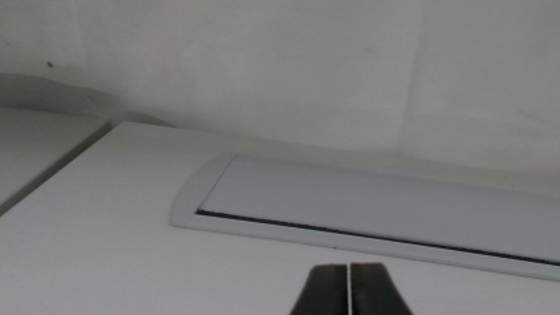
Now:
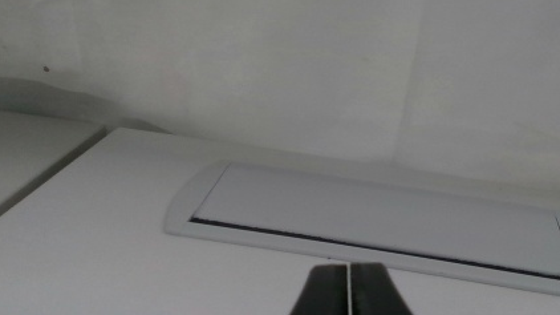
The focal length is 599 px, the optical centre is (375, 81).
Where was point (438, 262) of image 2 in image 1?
[444, 251]
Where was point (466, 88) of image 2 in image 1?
[470, 77]
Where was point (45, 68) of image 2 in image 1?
[49, 64]
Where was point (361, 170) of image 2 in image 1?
[366, 161]
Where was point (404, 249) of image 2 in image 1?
[409, 238]
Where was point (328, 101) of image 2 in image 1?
[332, 92]
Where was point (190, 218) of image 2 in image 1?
[196, 210]
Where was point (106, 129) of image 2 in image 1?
[111, 123]
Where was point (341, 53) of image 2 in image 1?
[344, 44]
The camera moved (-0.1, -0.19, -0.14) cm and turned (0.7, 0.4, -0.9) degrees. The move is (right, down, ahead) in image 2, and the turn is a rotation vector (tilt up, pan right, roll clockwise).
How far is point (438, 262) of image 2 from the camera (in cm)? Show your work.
In image 1: (444, 251)
Lens distortion: small
With the camera's turn undone = (444, 251) rotated by (-0.7, -0.4, 0.9) degrees = (437, 260)
Shift in y = 260 − 262 = -2 px, too small to triangulate
Depth ≈ 44.2 cm
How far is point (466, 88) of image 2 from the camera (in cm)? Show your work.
In image 1: (470, 77)
Lens distortion: small
With the camera's turn undone = (470, 77) rotated by (-0.7, -0.4, 0.9) degrees = (466, 86)
Shift in y = 86 − 88 = -2 px, too small to triangulate
Depth ≈ 54.3 cm
